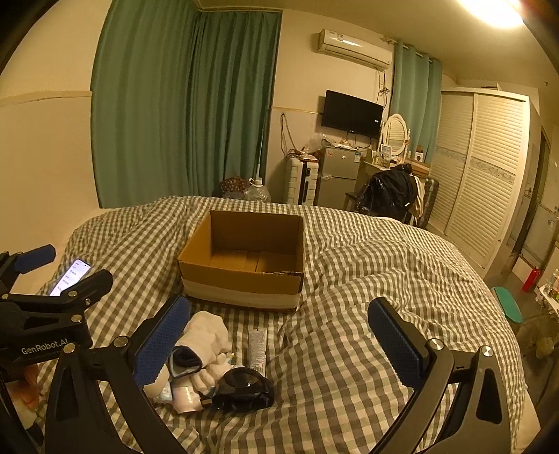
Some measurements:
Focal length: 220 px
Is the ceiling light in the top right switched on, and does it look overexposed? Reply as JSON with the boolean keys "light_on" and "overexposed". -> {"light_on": true, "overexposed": true}
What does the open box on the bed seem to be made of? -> It seems to be made of cardboard.
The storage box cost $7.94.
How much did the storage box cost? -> The storage box cost $7.94.
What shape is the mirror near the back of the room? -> Oval
Does point x=333, y=212 lie farther from the camera than point x=369, y=150? -> No
